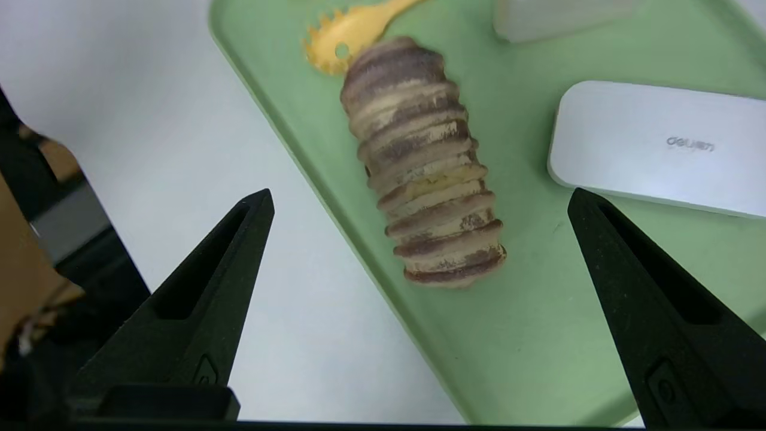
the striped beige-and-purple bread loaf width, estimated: 2.7 in
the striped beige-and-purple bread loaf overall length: 6.1 in
